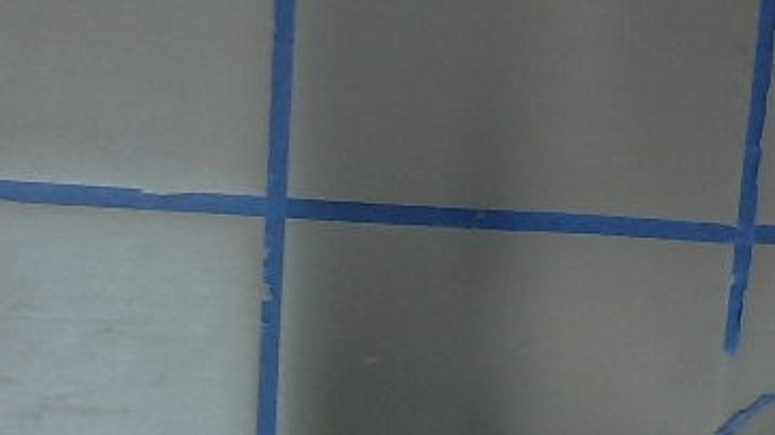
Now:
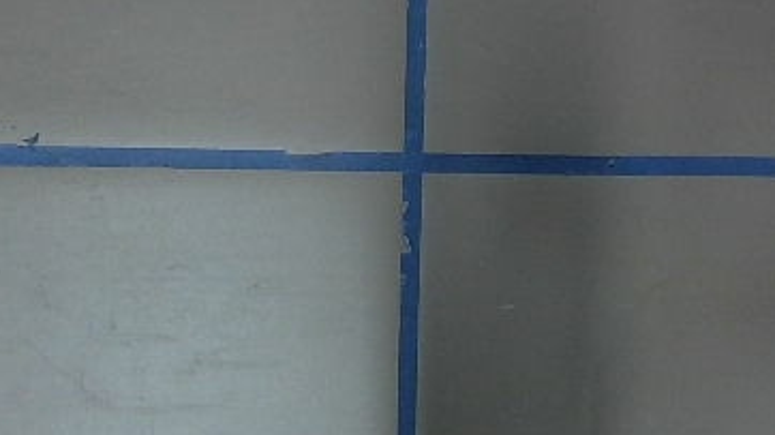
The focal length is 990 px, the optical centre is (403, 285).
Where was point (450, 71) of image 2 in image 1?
[320, 117]
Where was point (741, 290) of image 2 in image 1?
[610, 350]
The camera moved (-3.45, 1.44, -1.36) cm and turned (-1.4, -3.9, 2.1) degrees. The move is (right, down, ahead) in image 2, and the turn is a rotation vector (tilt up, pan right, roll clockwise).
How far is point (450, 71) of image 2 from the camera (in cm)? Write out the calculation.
Match in image 1: (320, 117)
Lens distortion: small
Without the rotation = (320, 117) rotated by (1.4, 3.9, -2.1) degrees = (381, 95)
Disparity in x = 381 - 450 = -69 px
Pixels from centre = 381 - 403 = -22 px
Depth = (focal length * move right - pixels from centre * move ahead) / disparity = (990 * (-3.45) - (-22) * (-1.36)) / (-69) = (-3415.5 - 29.92) / (-69) = -3445.42 / (-69) = 49.9 cm
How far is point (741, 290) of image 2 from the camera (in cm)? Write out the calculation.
Match in image 1: (610, 350)
Lens distortion: small
Without the rotation = (610, 350) rotated by (1.4, 3.9, -2.1) degrees = (683, 318)
Disparity in x = 683 - 741 = -58 px
Pixels from centre = 683 - 403 = 280 px
Depth = (focal length * move right - pixels from centre * move ahead) / disparity = (990 * (-3.45) - 280 * (-1.36)) / (-58) = (-3415.5 - (-380.8)) / (-58) = -3034.7 / (-58) = 52.3 cm
